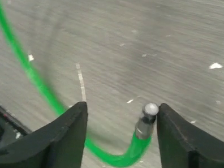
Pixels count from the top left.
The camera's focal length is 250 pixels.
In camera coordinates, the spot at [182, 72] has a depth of 266 millimeters.
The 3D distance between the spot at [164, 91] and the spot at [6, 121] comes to 277 millimeters.
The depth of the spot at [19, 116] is 401 millimeters.
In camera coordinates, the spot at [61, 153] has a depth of 92 millimeters.
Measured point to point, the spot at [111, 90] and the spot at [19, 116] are 177 millimeters apart.
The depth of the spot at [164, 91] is 275 millimeters.
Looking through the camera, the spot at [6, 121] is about 415 millimeters away.
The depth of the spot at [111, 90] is 312 millimeters.
